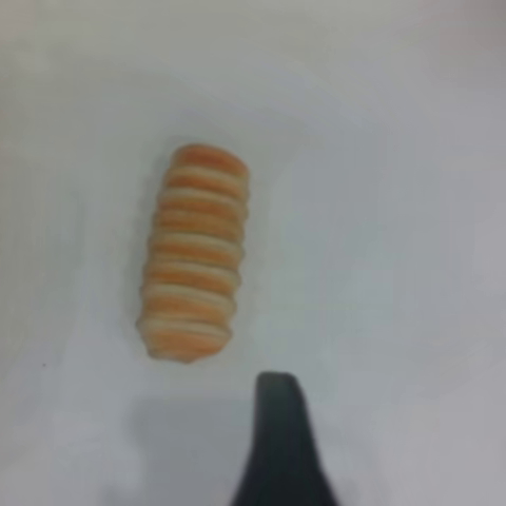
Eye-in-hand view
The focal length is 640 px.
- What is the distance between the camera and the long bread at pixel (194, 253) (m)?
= 0.398
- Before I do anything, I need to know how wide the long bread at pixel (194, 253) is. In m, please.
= 0.061
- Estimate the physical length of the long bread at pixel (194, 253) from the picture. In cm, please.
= 14.2
